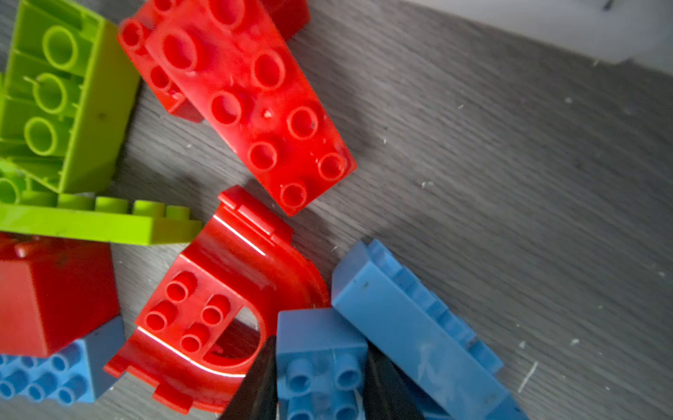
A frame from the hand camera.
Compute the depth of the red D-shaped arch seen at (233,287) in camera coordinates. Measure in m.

0.095 m

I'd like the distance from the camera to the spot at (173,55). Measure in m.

0.062 m

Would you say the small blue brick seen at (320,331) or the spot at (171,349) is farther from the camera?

the spot at (171,349)

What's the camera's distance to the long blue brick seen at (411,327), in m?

0.077 m

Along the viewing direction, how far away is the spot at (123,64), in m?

0.093 m

